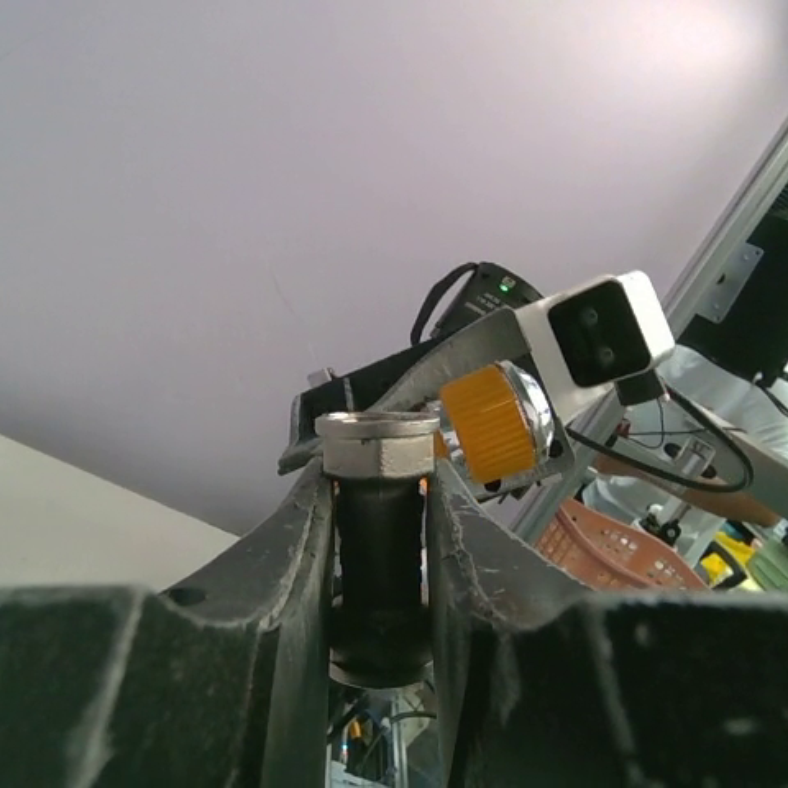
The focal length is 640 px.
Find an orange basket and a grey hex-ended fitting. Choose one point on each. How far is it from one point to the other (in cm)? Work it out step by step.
Orange basket: at (647, 558), depth ≈ 109.5 cm
Grey hex-ended fitting: at (366, 444), depth ≈ 12.1 cm
Gap across the image ≈ 52.1 cm
Depth gap = 109.5 - 12.1 = 97.4 cm
Distance = √(gap across the image² + depth gap²) = √(52.1² + 97.4²) = 110.5 cm
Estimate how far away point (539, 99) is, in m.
0.710
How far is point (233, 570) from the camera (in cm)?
8.5
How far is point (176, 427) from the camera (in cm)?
82.0
